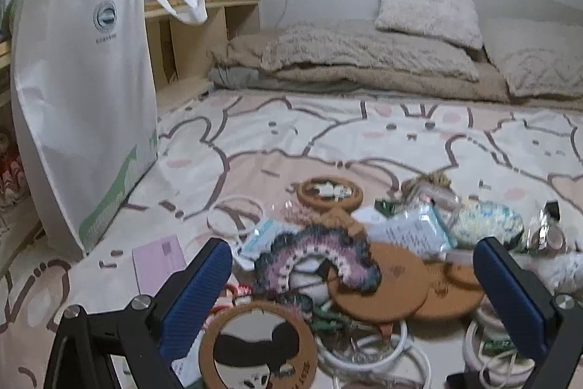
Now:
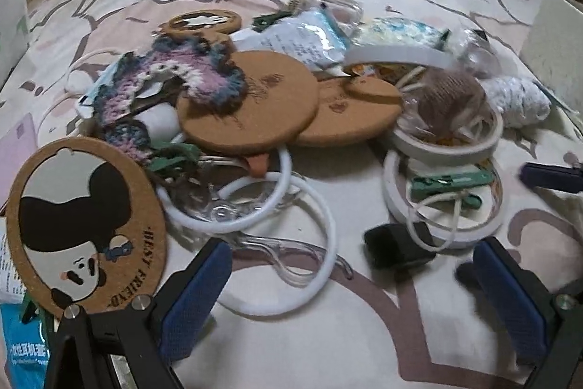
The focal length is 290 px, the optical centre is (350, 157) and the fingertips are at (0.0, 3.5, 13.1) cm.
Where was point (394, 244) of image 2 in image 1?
[464, 383]
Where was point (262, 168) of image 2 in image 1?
[389, 333]
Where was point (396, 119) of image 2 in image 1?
[480, 301]
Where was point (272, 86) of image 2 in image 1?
[397, 276]
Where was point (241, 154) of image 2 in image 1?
[376, 323]
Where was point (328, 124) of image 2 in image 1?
[434, 305]
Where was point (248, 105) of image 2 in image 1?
[381, 289]
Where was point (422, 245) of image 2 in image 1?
[485, 386]
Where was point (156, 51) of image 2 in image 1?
[310, 234]
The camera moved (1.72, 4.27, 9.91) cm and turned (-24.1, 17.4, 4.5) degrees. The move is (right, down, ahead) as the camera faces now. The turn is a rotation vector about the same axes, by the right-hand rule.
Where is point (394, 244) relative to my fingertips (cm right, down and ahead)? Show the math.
Same point in image 1: (464, 383)
Lens distortion: too large to triangulate
Depth ≈ 13.4 cm
Right of the camera ≈ 2.1 cm
Down from the camera ≈ 4.2 cm
From the fingertips = (right, down, depth) - fingertips = (2.1, 4.2, 13.4) - (0.0, 3.5, 13.1) = (2.1, 0.7, 0.3) cm
Between the fingers? maybe
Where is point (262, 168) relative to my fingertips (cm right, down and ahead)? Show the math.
Same point in image 1: (389, 333)
Lens distortion: too large to triangulate
Depth ≈ 15.3 cm
Right of the camera ≈ -4.8 cm
Down from the camera ≈ 0.6 cm
From the fingertips = (right, down, depth) - fingertips = (-4.8, 0.6, 15.3) - (0.0, 3.5, 13.1) = (-4.8, -2.9, 2.2) cm
Between the fingers? no
